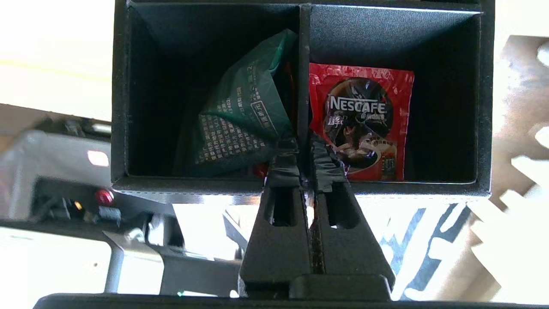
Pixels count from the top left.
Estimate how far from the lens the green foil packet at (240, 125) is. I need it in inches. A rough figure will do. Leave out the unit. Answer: 7
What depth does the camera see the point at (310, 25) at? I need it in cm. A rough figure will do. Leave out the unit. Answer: 17
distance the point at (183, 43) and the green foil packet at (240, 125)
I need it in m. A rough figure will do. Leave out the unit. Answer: 0.08
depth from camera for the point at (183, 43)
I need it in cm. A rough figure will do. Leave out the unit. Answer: 19
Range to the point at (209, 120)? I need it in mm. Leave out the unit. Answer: 178
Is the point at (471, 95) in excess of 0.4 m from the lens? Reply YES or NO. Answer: NO.
